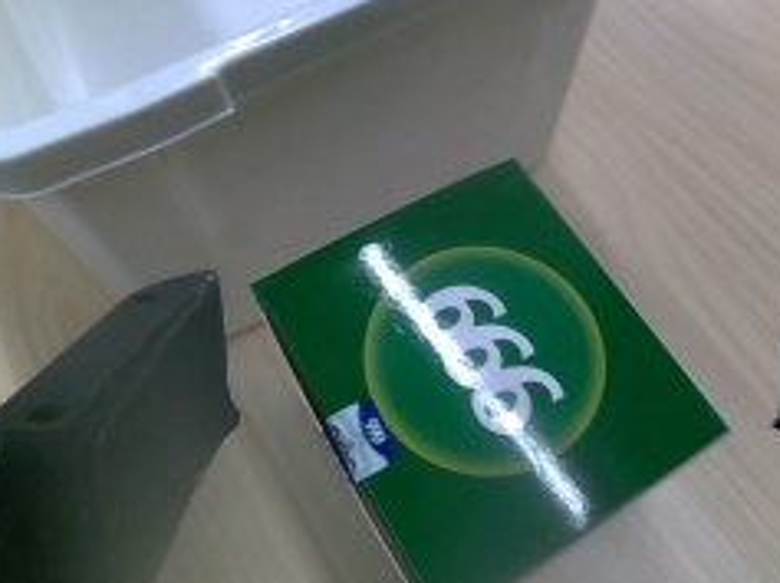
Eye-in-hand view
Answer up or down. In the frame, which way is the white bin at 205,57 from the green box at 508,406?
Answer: Up
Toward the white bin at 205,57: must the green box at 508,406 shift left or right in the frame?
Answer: Left
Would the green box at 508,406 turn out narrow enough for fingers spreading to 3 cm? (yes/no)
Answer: No
